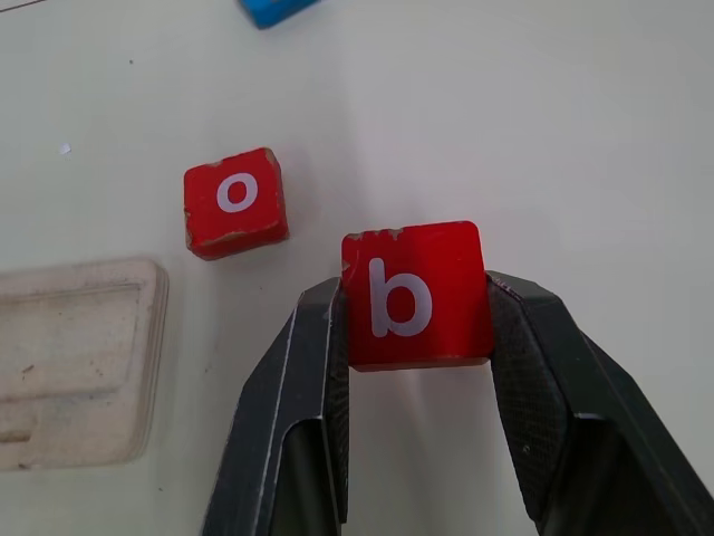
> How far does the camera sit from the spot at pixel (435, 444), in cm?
about 9.7 cm
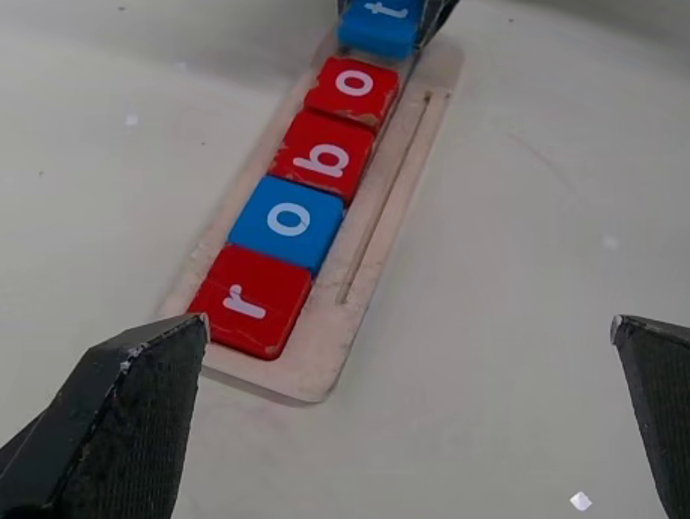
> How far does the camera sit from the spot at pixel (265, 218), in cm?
about 19.8 cm
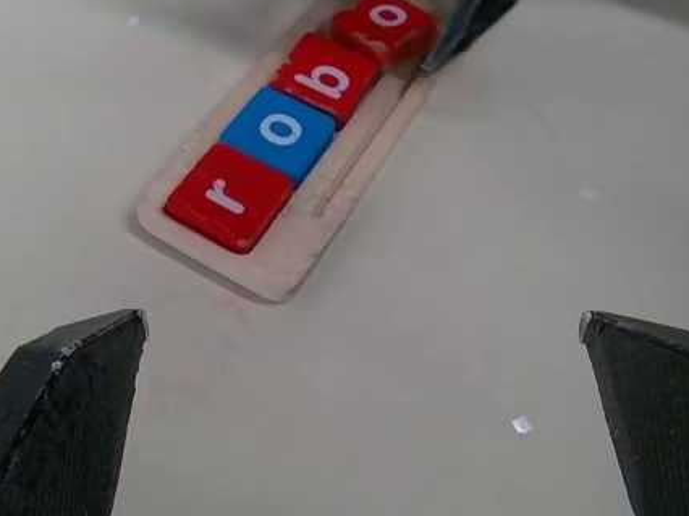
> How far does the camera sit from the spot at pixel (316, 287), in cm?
about 19.0 cm
